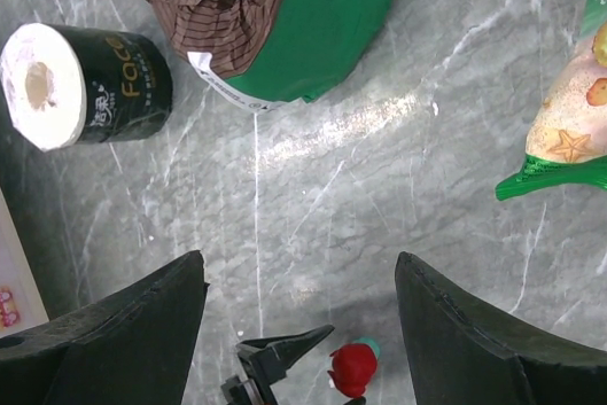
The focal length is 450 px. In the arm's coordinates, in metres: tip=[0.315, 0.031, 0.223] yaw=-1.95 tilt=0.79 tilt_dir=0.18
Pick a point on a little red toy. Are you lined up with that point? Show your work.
Little red toy: at (356, 359)
Where the gripper would land if it went straight down: (447, 175)
Gap right in the image: about -0.054 m
Gap up in the image: about -0.146 m
Image right, in the arm's axes = (cos(yaw), sin(yaw)) = (cos(-1.95), sin(-1.95)) = (-0.370, -0.929)
Image up, in the arm's axes = (-sin(yaw), cos(yaw)) = (0.929, -0.370)
Move = gap right * image right + gap up * image up = -0.054 * (-0.370, -0.929) + (-0.146) * (0.929, -0.370) = (-0.116, 0.104) m
Target = tip + move = (0.315, 0.031) + (-0.116, 0.104) = (0.199, 0.135) m
Length of the move = sqrt((-0.116)^2 + 0.104^2) = 0.156 m
Lined up (within 0.02 m)? 0.156 >= 0.02, so no
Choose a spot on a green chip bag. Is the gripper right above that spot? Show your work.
Green chip bag: at (274, 15)
Where the gripper would land if it went straight down: (447, 175)
Gap right in the image: about -0.065 m
Gap up in the image: about 0.097 m
Image right, in the arm's axes = (cos(yaw), sin(yaw)) = (cos(-1.95), sin(-1.95)) = (-0.370, -0.929)
Image up, in the arm's axes = (-sin(yaw), cos(yaw)) = (0.929, -0.370)
Move = gap right * image right + gap up * image up = -0.065 * (-0.370, -0.929) + 0.097 * (0.929, -0.370) = (0.114, 0.024) m
Target = tip + move = (0.315, 0.031) + (0.114, 0.024) = (0.429, 0.055) m
Length of the move = sqrt(0.114^2 + 0.024^2) = 0.116 m
Lined up (within 0.02 m)? 0.116 >= 0.02, so no
